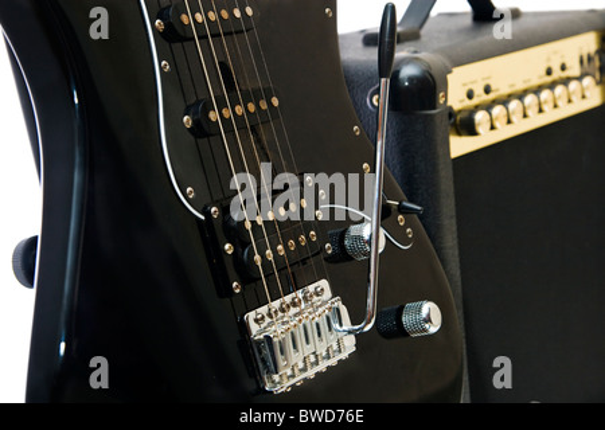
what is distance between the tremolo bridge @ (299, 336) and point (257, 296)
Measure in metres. around 0.036m
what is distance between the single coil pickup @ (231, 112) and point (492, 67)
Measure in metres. around 0.262m
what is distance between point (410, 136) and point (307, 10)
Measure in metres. around 0.122m
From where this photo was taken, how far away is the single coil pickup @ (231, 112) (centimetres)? around 78.1cm
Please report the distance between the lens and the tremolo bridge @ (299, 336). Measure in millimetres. around 785mm
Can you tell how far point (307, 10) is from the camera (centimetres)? around 85.2cm
